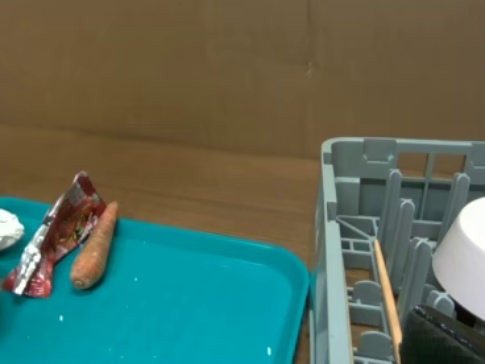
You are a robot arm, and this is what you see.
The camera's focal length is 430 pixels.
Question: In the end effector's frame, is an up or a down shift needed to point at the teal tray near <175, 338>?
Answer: Down

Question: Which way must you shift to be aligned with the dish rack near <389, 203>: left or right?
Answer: Right

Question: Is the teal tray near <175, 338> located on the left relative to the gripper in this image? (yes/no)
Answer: Yes

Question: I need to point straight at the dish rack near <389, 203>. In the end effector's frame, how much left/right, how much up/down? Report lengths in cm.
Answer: Right by 17.7 centimeters; down by 12.2 centimeters

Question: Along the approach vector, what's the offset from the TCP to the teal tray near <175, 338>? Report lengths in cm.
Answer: ~17.4 centimeters

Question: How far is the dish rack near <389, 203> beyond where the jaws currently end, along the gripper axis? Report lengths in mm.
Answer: ~276 millimeters

